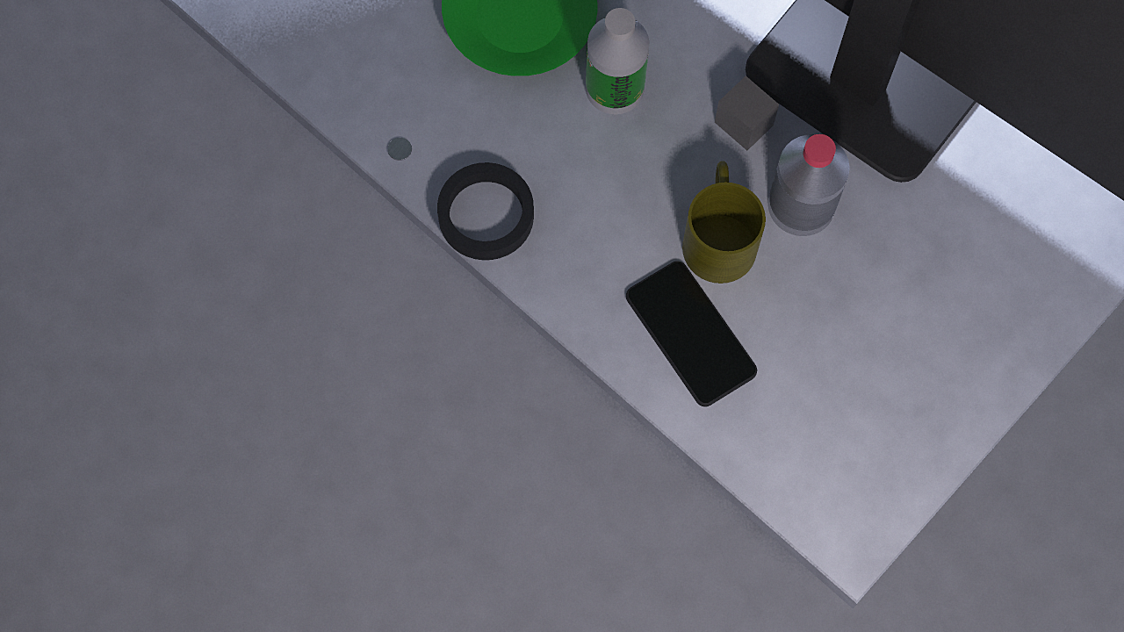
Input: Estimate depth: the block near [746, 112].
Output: ~1.95 m
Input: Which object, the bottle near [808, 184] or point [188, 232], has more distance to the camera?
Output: Point [188, 232]
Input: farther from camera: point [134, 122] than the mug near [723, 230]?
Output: Yes
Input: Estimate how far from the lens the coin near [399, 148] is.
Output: ~1.99 m
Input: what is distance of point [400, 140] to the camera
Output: ~1.99 m
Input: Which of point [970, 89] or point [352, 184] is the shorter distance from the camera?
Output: Point [970, 89]
